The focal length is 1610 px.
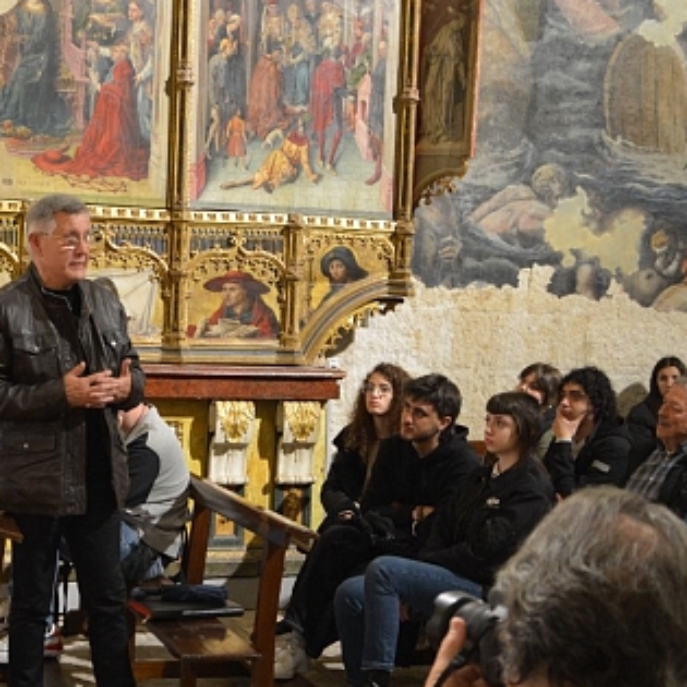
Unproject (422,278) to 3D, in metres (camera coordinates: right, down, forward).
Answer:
(0.47, -0.39, 9.86)

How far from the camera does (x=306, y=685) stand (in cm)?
684

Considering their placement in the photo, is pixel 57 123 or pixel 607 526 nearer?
pixel 607 526

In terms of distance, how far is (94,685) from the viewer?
6.75 metres

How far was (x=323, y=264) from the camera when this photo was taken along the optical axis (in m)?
9.00

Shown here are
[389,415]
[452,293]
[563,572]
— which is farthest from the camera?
[452,293]

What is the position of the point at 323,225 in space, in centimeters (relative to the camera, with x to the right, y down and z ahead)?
(-11, -64, 894)

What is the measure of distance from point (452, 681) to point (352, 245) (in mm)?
7012

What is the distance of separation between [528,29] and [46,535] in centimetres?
557

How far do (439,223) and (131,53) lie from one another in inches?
89.8

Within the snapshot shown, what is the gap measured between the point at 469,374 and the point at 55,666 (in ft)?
12.6

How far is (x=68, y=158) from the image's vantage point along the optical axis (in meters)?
8.54

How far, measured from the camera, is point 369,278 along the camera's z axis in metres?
9.07

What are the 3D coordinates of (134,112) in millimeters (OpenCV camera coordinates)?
(-1116, -1229, 8629)

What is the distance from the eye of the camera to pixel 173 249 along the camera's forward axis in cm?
871

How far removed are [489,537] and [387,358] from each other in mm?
3660

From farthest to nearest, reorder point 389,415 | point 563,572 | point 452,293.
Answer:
point 452,293 > point 389,415 > point 563,572

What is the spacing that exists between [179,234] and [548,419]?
7.29ft

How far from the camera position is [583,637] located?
1.91 metres

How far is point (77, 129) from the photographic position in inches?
336

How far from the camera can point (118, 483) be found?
18.3ft

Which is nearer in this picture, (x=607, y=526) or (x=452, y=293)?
(x=607, y=526)
